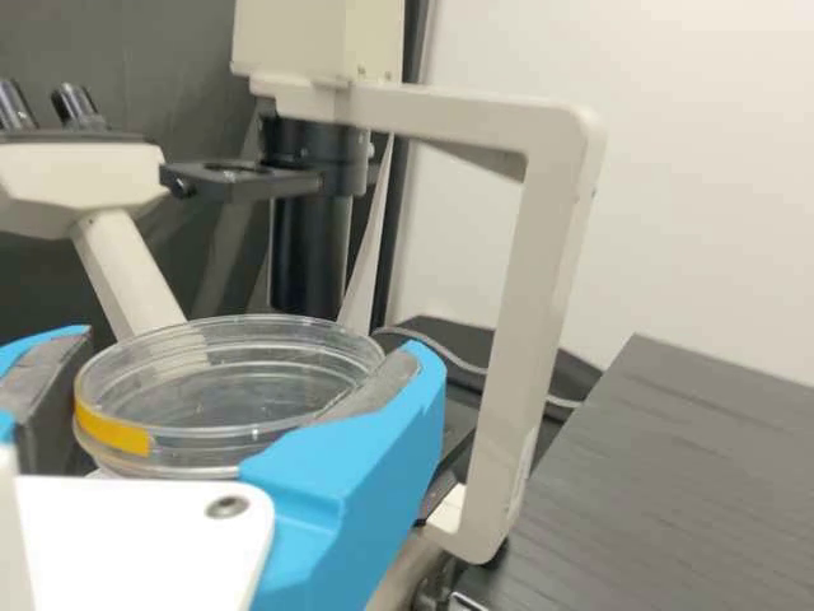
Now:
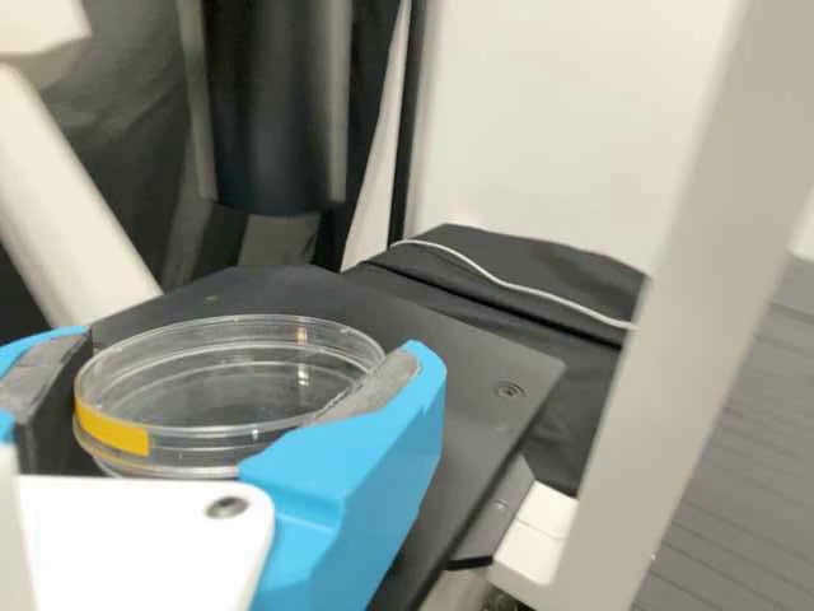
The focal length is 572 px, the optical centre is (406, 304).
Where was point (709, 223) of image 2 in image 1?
[511, 327]
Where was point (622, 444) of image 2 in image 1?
[486, 439]
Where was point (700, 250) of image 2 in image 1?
[509, 339]
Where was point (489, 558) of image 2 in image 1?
[423, 520]
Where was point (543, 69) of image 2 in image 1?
[501, 191]
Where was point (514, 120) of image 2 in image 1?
[478, 230]
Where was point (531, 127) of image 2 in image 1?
[492, 237]
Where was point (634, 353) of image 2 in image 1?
[487, 389]
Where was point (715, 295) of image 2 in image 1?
[517, 360]
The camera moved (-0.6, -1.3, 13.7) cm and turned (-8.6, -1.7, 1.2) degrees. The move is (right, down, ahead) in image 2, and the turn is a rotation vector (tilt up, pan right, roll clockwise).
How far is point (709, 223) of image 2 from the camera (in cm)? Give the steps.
Same point in image 1: (511, 327)
Lens distortion: small
With the camera's turn undone = (511, 327) rotated by (8.6, 1.7, -1.2) degrees = (529, 238)
Shift in x = 529 - 709 = -180 px
Pixels from centre = 529 - 406 = 123 px
Depth = (focal length × move right - pixels from centre × move ahead) / shift = (572 × (-0.6) - 123 × 13.7) / (-180) = (-343.2 - 1685.1) / (-180) = -2028.3 / (-180) = 11.3 cm
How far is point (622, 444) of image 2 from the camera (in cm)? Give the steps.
Same point in image 1: (486, 439)
Lens distortion: small
With the camera's turn undone = (486, 439) rotated by (8.6, 1.7, -1.2) degrees = (503, 349)
Shift in x = 503 - 622 = -119 px
Pixels from centre = 503 - 406 = 97 px
Depth = (focal length × move right - pixels from centre × move ahead) / shift = (572 × (-0.6) - 97 × 13.7) / (-119) = (-343.2 - 1328.9) / (-119) = -1672.1 / (-119) = 14.1 cm
